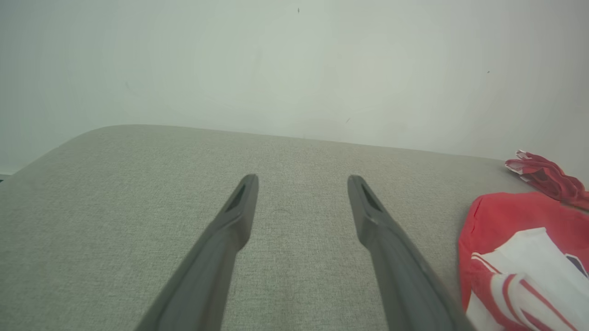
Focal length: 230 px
From where this photo was taken, how far away is pixel column 269, row 131 (centimetres)? Leave out the unit.
62.9
I'd like the distance from the camera to pixel column 384, row 188. I need it in centimetres. Leave out the unit.
32.0
Give me the depth of pixel column 504, row 108. I need it in centimetres. Leave out the unit.
67.3
Of pixel column 476, row 151 and pixel column 187, row 168, is the latter farther from the camera?
No
Guess how far pixel column 435, row 100 is from the lens. I need it in centimetres. Leave out the unit.
63.8
Range to pixel column 475, row 238 (centimetres)? Leave out the unit.
23.7
What's the as-the-crow-flies distance from pixel column 435, row 100 to pixel column 476, row 151 (centimetres)? Leave out the unit.
27.6
